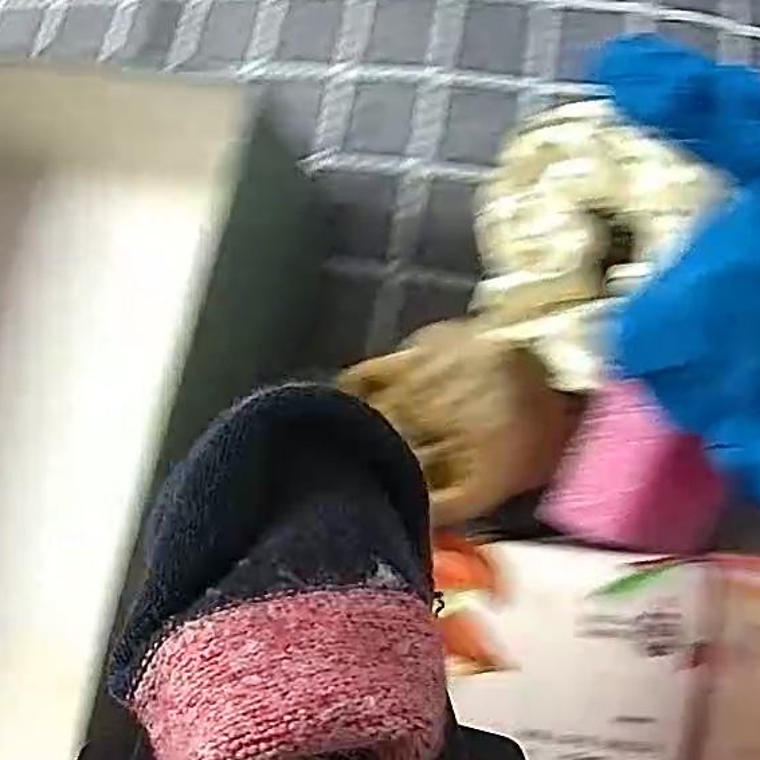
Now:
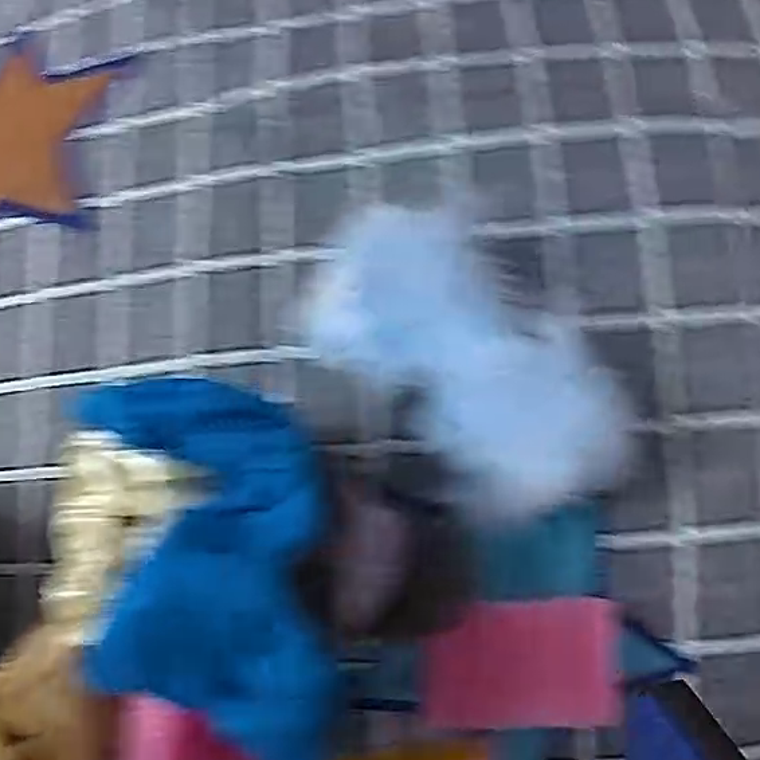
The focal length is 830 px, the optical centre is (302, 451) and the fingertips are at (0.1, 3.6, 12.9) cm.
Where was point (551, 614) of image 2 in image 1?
out of view
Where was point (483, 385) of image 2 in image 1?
out of view
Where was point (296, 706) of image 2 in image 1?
out of view
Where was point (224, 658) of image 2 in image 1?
out of view
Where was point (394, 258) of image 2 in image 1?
out of view
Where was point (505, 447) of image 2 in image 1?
out of view
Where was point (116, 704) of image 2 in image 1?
[582, 406]
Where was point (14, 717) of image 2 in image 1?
[424, 413]
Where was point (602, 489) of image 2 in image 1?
out of view
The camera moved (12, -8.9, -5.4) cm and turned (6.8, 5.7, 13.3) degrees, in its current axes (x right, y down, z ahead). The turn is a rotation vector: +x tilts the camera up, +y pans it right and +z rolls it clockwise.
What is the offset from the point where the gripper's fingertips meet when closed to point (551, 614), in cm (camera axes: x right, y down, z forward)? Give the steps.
Same point in image 1: out of view, so can't triangulate
Estimated depth ~ 29.7 cm
Right of the camera ~ 9.3 cm
Down from the camera ~ 6.1 cm
Offset = (right, down, depth) - fingertips = (9.3, 6.1, 29.7) - (0.1, 3.6, 12.9) = (9.2, 2.5, 16.8) cm
Would the fingertips close on that exact spot? no
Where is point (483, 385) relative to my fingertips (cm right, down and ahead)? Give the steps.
Same point in image 1: out of view, so can't triangulate
Estimated depth ~ 29.7 cm
Right of the camera = (x - centre x) * depth / focal length = (483 - 302) * 29.7 / 830 = 6.5 cm
Down from the camera = (y - centre y) * depth / focal length = (385 - 451) * 29.7 / 830 = -2.4 cm
Offset = (right, down, depth) - fingertips = (6.5, -2.4, 29.7) - (0.1, 3.6, 12.9) = (6.4, -6.0, 16.8) cm
Would the fingertips close on that exact spot? no
